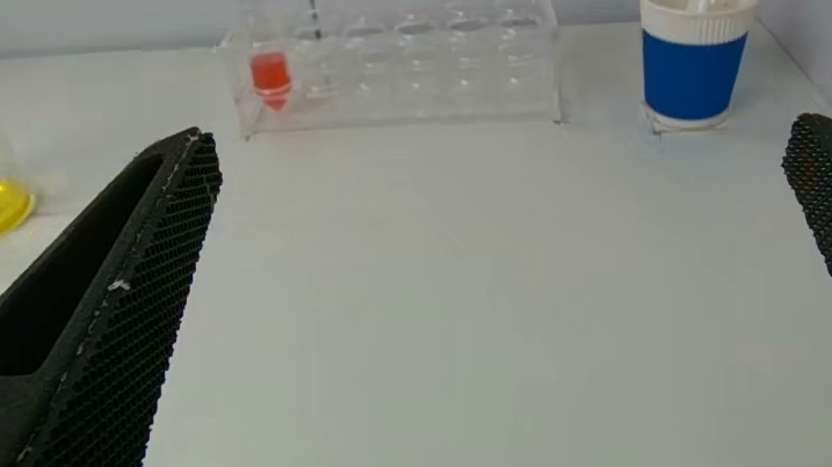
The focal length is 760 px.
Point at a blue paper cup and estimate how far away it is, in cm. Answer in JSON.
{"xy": [694, 43], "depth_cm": 48.3}
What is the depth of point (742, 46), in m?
0.497
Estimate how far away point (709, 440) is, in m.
0.324
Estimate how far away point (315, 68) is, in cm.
54.7
